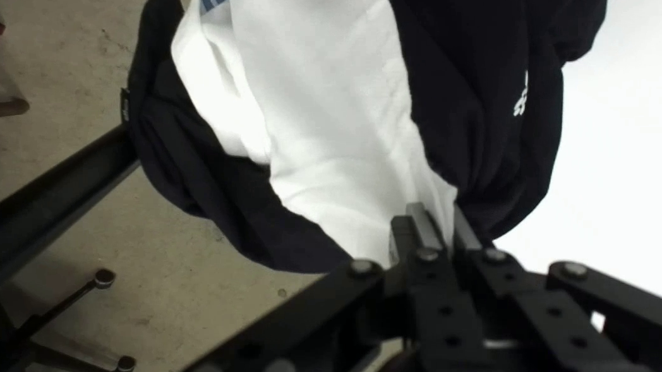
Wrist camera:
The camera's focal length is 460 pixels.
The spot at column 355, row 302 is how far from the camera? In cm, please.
10.9

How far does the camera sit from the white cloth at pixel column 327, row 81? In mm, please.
185

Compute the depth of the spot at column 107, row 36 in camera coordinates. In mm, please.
1232

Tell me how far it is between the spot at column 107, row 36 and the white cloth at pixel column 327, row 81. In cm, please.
124.8

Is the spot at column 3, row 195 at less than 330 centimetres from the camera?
Yes.

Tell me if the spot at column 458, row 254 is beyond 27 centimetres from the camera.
No.

